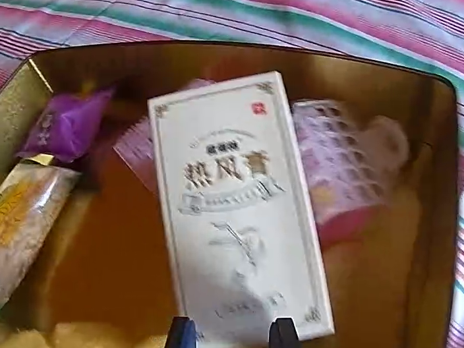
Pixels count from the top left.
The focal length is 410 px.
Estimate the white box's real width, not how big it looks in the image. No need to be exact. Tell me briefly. About 5 centimetres.
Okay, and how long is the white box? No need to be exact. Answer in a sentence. It's about 10 centimetres long.
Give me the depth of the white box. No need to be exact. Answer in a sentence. The camera is 14 centimetres from the white box.
